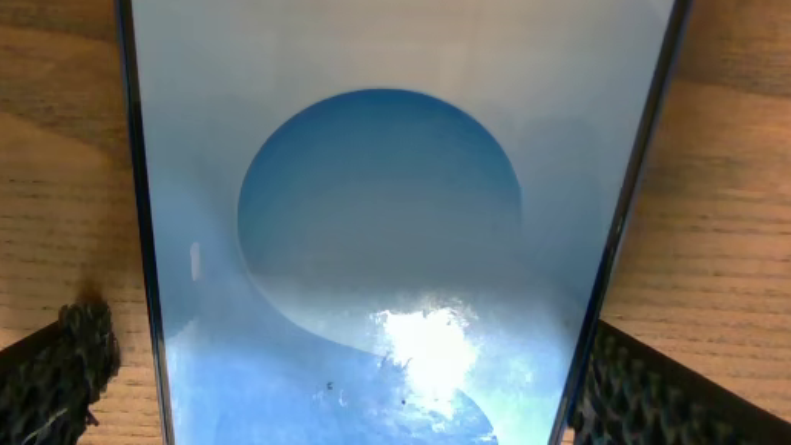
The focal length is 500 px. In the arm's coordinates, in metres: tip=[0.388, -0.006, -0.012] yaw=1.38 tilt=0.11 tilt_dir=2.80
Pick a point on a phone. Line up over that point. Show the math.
Phone: at (397, 48)
Going straight down, the gripper lands at: (326, 345)
Error right in the picture ≈ 0.009 m
Error up in the picture ≈ 0.057 m
Picture right, in the arm's axes = (cos(yaw), sin(yaw)) = (cos(1.38), sin(1.38)) = (0.190, 0.982)
Picture up, in the arm's axes = (-sin(yaw), cos(yaw)) = (-0.982, 0.190)
Move = error right × picture right + error up × picture up = 0.009 × (0.190, 0.982) + 0.057 × (-0.982, 0.190) = (-0.054, 0.020) m
Goal = tip + move = (0.388, -0.006) + (-0.054, 0.020) = (0.334, 0.014) m
Distance to move = √((-0.054)² + 0.020²) = 0.058 m
Lined up before moving (within 0.02 m)? 0.058 ≥ 0.02, so no
